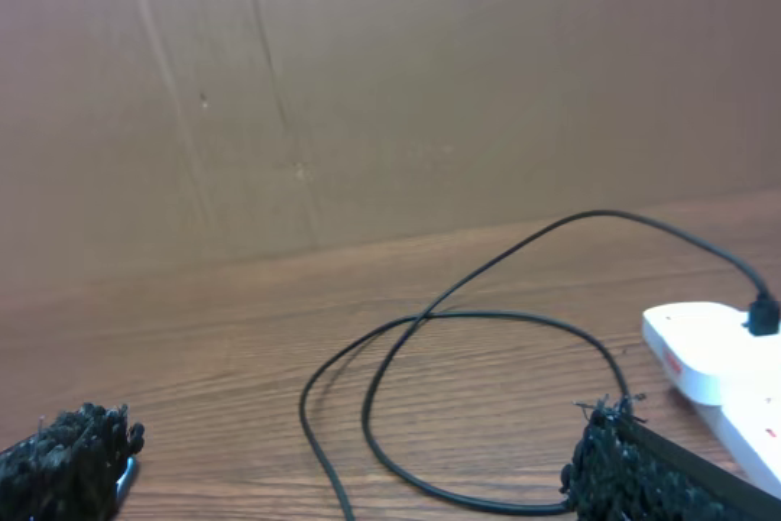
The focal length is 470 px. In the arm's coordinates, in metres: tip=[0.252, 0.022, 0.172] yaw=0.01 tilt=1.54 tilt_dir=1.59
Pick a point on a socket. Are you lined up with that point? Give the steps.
Socket: pixel (752, 391)
Going straight down, the gripper lands: below the image
Error right in the image ≈ 0.195 m
Error up in the image ≈ 0.133 m
Image right, in the arm's axes = (cos(yaw), sin(yaw)) = (cos(0.01), sin(0.01)) = (1.000, 0.010)
Image up, in the arm's axes = (-sin(yaw), cos(yaw)) = (-0.010, 1.000)
Move = error right × image right + error up × image up = 0.195 × (1.000, 0.010) + 0.133 × (-0.010, 1.000) = (0.194, 0.135) m
Target = tip + move = (0.252, 0.022) + (0.194, 0.135) = (0.446, 0.157) m
Length of the move = √(0.194² + 0.135²) = 0.236 m
Lined up (within 0.02 m)? 0.236 ≥ 0.02, so no
